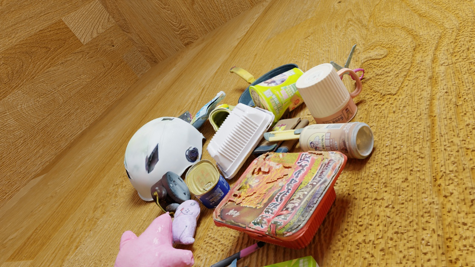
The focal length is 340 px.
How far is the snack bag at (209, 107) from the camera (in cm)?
104.1
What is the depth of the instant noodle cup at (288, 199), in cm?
51.9
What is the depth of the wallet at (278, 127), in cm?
72.5
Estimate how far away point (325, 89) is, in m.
0.627
